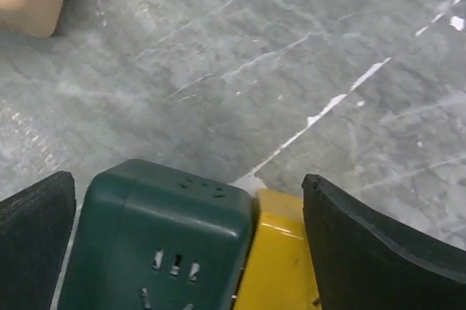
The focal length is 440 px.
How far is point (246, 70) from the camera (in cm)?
20.1
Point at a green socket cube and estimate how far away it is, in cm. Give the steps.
Location: (168, 220)
Edge pixels: (75, 236), (236, 284)
Size in the image = √((236 − 75)² + (284 − 236)²) = 168 px
True size ≈ 5.5 cm
Distance from the camera = focal length × true size ÷ size in the image = 440 × 5.5 ÷ 168 = 14.4 cm
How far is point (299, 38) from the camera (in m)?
0.20
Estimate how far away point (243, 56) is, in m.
0.20
